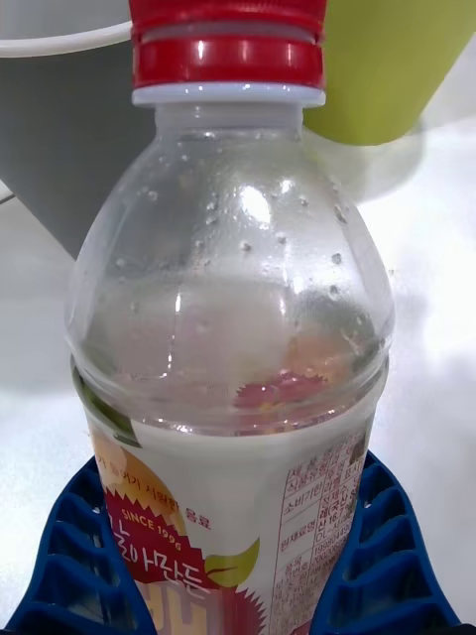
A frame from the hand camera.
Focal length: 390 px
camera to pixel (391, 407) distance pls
31.9 cm
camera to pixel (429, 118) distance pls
44.3 cm
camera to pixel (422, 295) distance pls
35.8 cm
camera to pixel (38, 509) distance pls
28.3 cm
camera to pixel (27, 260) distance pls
36.1 cm
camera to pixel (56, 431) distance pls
30.4 cm
